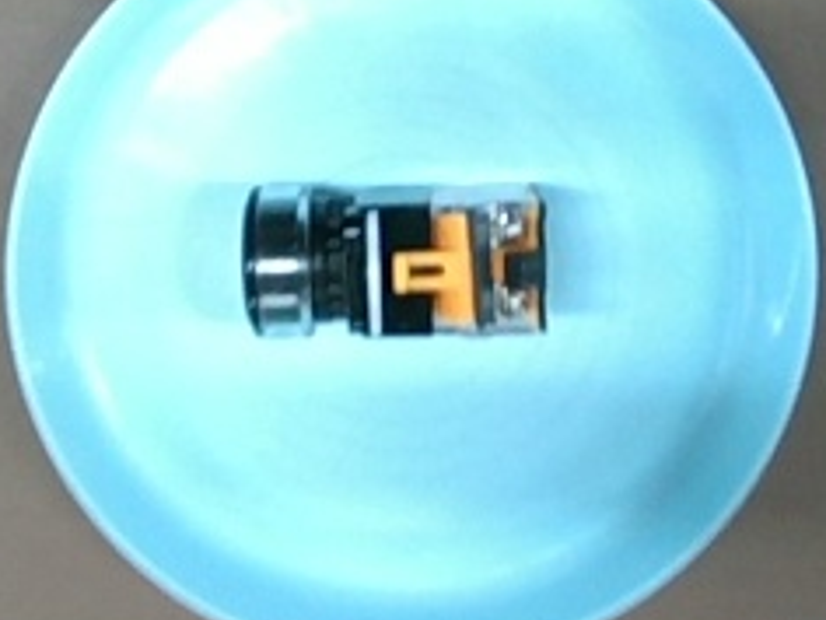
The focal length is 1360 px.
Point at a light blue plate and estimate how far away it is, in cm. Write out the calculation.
Pixel: (404, 506)
Edges: (8, 271), (813, 271)
Apparent size = 813 - 8 = 805 px
Actual size ≈ 18.5 cm
Depth = focal length · actual size / apparent size = 1360 · 18.5 / 805 = 31.3 cm
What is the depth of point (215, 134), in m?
0.319
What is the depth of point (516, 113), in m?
0.314
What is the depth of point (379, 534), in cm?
33.7
